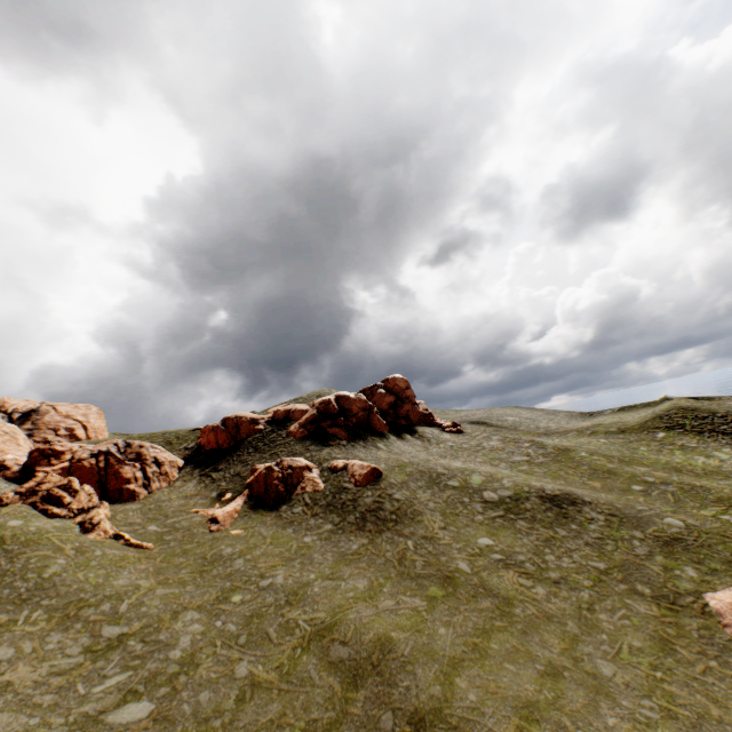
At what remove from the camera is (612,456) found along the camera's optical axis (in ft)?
135

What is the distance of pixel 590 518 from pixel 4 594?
1433 inches

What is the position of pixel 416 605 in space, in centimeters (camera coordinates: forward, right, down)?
(1969, 274, 1289)

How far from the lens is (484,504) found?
1172 inches

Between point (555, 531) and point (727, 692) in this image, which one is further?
point (555, 531)

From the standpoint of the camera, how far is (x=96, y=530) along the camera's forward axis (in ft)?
82.8

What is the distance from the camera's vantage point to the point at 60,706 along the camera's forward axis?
46.0 feet

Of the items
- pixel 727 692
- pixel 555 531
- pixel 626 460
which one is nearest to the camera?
pixel 727 692

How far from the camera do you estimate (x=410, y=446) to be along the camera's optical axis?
42.9 m

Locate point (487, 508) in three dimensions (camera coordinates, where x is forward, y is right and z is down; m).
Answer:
(29.31, 9.76, 11.40)

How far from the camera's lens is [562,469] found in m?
38.2

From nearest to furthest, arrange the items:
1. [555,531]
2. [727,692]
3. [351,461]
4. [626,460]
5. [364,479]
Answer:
1. [727,692]
2. [555,531]
3. [364,479]
4. [351,461]
5. [626,460]

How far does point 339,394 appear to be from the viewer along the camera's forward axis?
1752 inches

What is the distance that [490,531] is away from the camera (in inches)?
1045

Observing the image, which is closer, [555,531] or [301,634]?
[301,634]

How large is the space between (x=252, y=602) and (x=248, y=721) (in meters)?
6.51

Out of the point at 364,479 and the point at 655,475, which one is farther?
the point at 655,475

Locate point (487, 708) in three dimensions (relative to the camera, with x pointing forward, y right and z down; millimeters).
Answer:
(13719, 4566, 12840)

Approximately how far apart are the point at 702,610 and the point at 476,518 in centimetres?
1281

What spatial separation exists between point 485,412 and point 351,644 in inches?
2672

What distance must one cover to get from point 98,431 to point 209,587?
178ft

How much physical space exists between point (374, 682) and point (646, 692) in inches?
434

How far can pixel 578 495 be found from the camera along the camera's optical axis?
3019 centimetres
